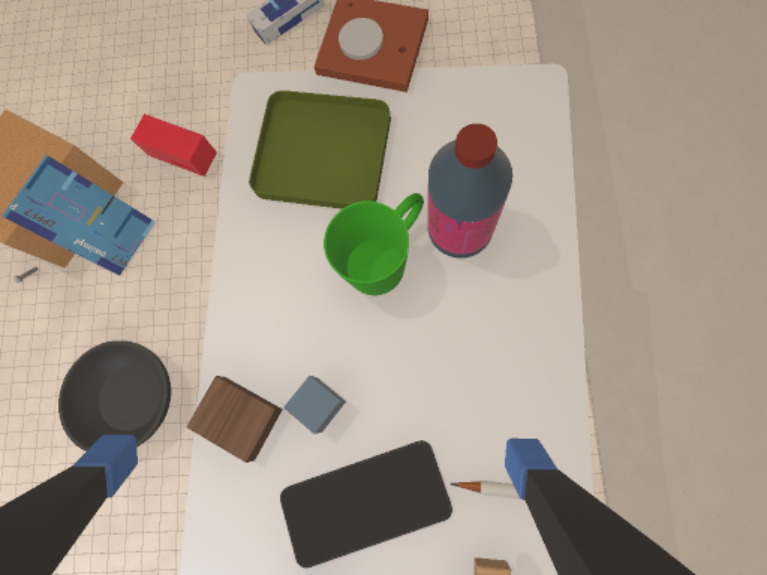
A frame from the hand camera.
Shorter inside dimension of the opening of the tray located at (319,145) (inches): 5
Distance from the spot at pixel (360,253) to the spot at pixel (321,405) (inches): 6
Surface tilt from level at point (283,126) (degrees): 0
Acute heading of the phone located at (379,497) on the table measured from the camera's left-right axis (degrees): 19
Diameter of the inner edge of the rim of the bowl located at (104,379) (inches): 4
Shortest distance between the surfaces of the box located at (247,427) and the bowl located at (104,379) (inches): 1
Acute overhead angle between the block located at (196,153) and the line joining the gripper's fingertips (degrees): 22
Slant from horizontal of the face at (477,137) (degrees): 0
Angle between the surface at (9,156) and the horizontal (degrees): 0
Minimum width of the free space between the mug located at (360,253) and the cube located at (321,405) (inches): 4
